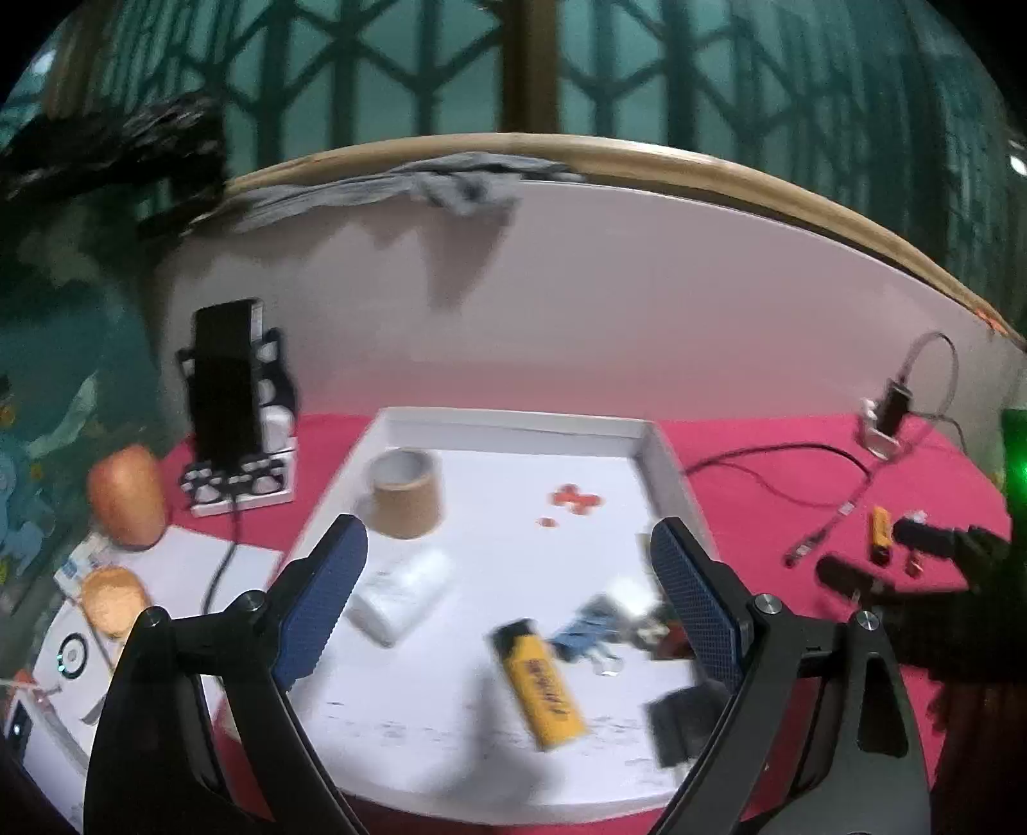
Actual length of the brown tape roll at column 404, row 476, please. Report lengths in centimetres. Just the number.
6.6
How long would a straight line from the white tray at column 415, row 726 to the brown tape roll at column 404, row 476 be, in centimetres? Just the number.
17.3
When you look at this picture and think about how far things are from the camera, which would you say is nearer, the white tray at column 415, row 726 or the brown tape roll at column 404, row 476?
white tray
